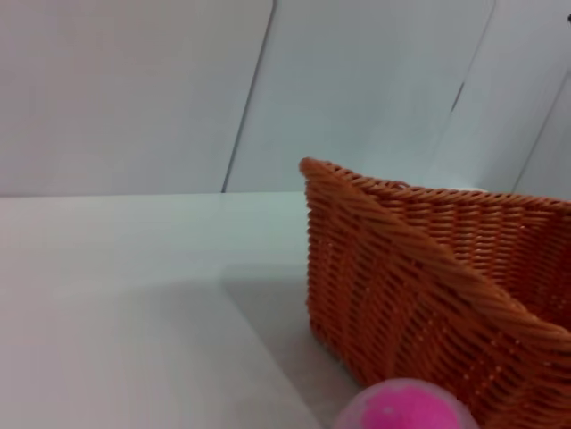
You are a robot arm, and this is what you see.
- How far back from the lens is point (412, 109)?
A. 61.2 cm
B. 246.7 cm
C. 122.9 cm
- A.
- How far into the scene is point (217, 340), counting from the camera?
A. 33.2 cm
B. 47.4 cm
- A.
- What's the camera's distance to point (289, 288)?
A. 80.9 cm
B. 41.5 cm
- B.
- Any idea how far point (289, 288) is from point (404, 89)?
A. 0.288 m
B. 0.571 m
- A.
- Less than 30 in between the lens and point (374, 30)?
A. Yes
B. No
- A.
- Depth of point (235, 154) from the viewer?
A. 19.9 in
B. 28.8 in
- A.
